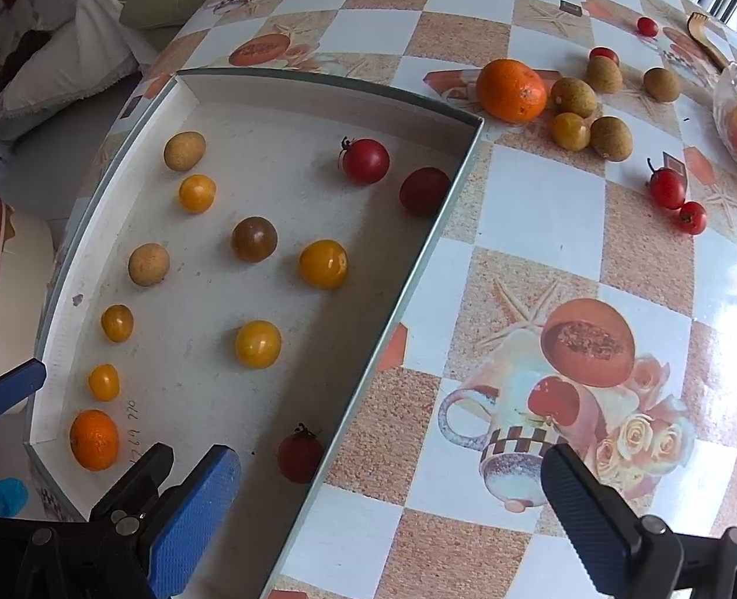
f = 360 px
* **camera range to the spot at pixel x=673, y=501:** 4.6 inches.
* **depth of the spot at pixel x=213, y=473:** 3.3 inches.
* **the spot at pixel x=213, y=473 ↔ the spot at pixel x=673, y=501 distance:** 8.5 inches.
* **nearer of the spot at pixel x=107, y=272 and the spot at pixel x=489, y=598:** The spot at pixel x=489, y=598.
* **the spot at pixel x=513, y=96 camera depth:** 5.9 inches.
* **the spot at pixel x=296, y=56 distance from viewpoint:** 8.3 inches.
* **distance the spot at pixel x=296, y=56 to the spot at pixel x=489, y=598:** 13.8 inches.
* **the spot at pixel x=117, y=209 distance from lens:** 7.7 inches.
